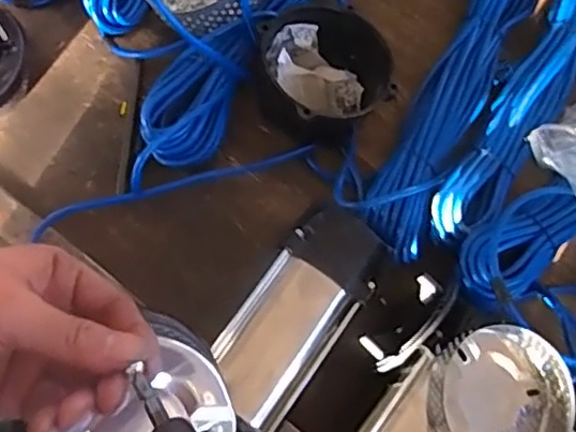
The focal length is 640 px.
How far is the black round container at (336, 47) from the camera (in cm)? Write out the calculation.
Opposite edges: (259, 60), (392, 60)
True span ≈ 13.4 cm
Span in pixels = 392 - 259 = 133 px
Distance from the camera = focal length × true span / span in pixels = 640 × 13.4 / 133 = 64.5 cm
